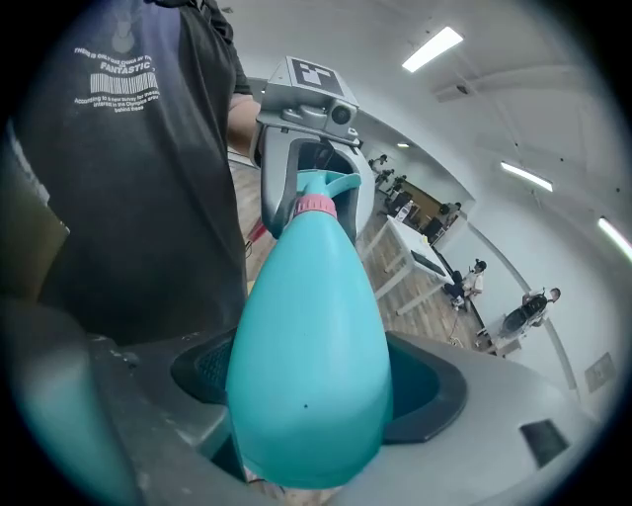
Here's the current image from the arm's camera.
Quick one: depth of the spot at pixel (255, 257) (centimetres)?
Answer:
168.1 cm
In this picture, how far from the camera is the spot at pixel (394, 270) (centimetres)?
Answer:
268.7 cm
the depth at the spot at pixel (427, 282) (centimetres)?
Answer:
291.3 cm
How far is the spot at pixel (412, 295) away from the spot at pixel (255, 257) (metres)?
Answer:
2.615 m
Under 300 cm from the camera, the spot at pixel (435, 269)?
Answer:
yes
